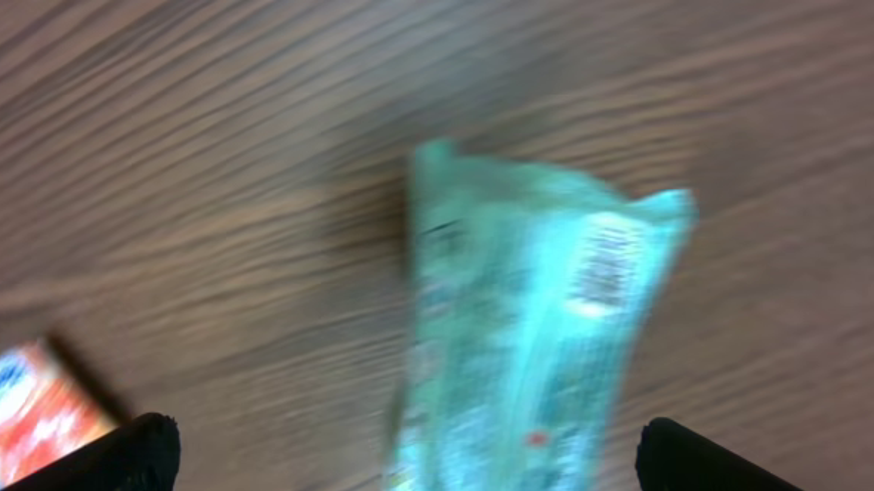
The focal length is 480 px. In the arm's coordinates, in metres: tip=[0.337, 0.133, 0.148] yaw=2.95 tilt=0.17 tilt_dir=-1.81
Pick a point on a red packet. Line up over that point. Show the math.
Red packet: pixel (22, 416)
Where the gripper would land: (411, 256)
Error right in the picture ≈ -0.189 m
Error up in the picture ≈ -0.073 m
Picture right, in the arm's axes = (cos(yaw), sin(yaw)) = (cos(2.95), sin(2.95)) = (-0.982, 0.190)
Picture up, in the arm's axes = (-sin(yaw), cos(yaw)) = (-0.190, -0.982)
Move = error right * picture right + error up * picture up = -0.189 * (-0.982, 0.190) + (-0.073) * (-0.190, -0.982) = (0.199, 0.036) m
Goal = tip + move = (0.337, 0.133) + (0.199, 0.036) = (0.536, 0.169) m
Length of the move = sqrt(0.199^2 + 0.036^2) = 0.202 m
Lined up before the move (within 0.02 m)? 0.202 >= 0.02, so no
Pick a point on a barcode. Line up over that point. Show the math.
Barcode: pixel (604, 271)
Where the gripper would land: (411, 256)
Error right in the picture ≈ 0.055 m
Error up in the picture ≈ 0.021 m (measured parallel to the ground, though from here the point appears below the landing spot)
Picture right, in the arm's axes = (cos(yaw), sin(yaw)) = (cos(2.95), sin(2.95)) = (-0.982, 0.190)
Picture up, in the arm's axes = (-sin(yaw), cos(yaw)) = (-0.190, -0.982)
Move = error right * picture right + error up * picture up = 0.055 * (-0.982, 0.190) + 0.021 * (-0.190, -0.982) = (-0.058, -0.010) m
Goal = tip + move = (0.337, 0.133) + (-0.058, -0.010) = (0.279, 0.123) m
Length of the move = sqrt((-0.058)^2 + (-0.010)^2) = 0.059 m
Lined up before the move (within 0.02 m)? 0.059 >= 0.02, so no
